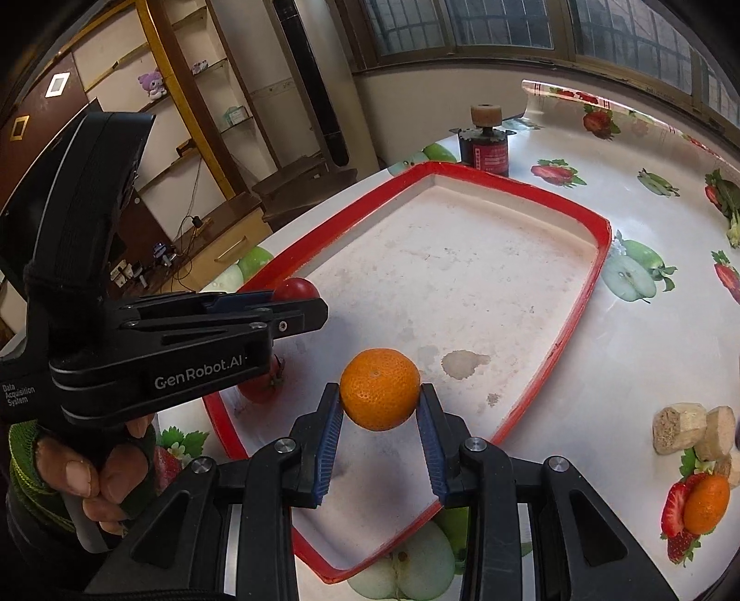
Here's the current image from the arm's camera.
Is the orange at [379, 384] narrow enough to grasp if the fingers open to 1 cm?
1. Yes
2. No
2.
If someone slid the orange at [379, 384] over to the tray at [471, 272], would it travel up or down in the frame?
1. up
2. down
1.
